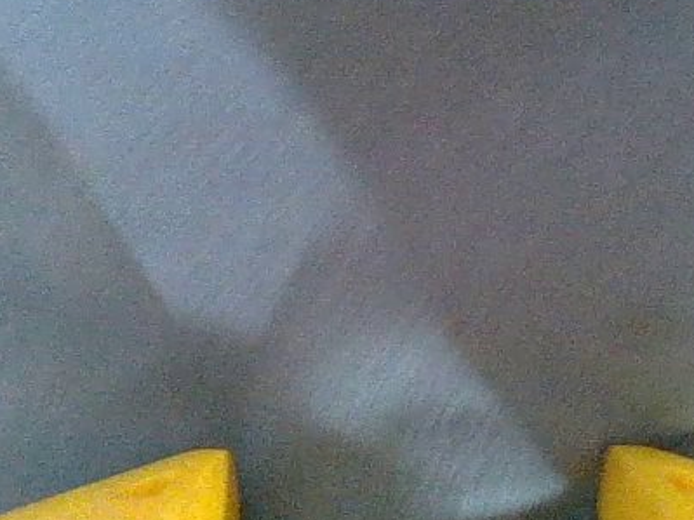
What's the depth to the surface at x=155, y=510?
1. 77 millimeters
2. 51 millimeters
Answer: 1
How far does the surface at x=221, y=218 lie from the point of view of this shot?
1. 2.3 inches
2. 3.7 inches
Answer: 2
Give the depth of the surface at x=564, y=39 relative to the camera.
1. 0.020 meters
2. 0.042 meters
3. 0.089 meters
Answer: 3
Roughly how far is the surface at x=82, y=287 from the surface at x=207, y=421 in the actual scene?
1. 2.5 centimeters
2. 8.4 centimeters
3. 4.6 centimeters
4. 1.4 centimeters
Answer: 1
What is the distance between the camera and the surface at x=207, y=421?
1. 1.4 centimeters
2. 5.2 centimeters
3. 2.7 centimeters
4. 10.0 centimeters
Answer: 4
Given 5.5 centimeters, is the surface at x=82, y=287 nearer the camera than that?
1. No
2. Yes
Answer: 1
